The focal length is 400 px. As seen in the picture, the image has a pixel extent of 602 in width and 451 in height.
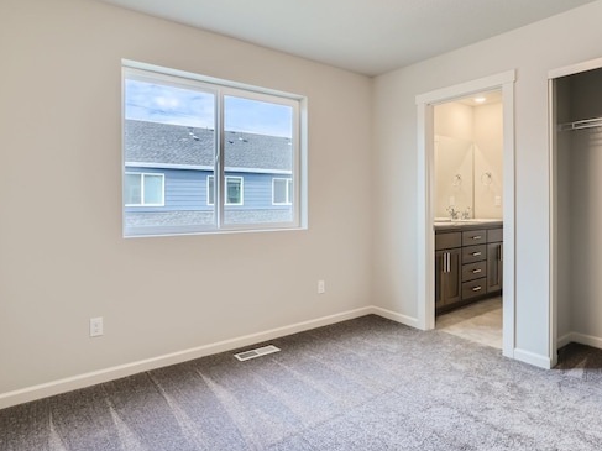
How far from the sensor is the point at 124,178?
2.78 meters

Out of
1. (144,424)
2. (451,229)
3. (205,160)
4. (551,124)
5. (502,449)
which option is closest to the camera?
(502,449)

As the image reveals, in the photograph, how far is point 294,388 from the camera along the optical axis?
2.52 meters

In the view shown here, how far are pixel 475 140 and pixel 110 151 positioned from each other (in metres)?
4.57

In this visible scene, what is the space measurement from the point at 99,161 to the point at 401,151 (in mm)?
2518

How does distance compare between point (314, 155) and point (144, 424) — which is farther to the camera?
point (314, 155)

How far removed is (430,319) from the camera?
11.8 feet

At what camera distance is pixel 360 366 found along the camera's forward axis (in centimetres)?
283

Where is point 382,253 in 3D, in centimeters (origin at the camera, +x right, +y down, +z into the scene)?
(85, 29, 402)

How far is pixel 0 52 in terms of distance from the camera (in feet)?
7.68

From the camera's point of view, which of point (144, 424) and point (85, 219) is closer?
point (144, 424)

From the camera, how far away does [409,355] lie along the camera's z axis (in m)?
3.01

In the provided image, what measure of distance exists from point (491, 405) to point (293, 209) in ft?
7.31

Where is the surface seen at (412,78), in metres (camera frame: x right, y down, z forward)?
(1.04, -1.37, 3.58)

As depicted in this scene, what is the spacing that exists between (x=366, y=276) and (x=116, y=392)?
244 cm

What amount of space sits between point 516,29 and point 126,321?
3.46 metres

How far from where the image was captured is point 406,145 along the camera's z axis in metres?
3.67

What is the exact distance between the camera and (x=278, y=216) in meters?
3.63

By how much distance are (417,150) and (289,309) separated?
185 centimetres

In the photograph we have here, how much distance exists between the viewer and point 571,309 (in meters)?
3.21

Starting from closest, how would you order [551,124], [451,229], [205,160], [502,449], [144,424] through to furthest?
1. [502,449]
2. [144,424]
3. [551,124]
4. [205,160]
5. [451,229]

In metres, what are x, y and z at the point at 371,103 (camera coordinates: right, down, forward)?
(0.74, -1.28, 4.04)

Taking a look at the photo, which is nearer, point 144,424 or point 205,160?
point 144,424
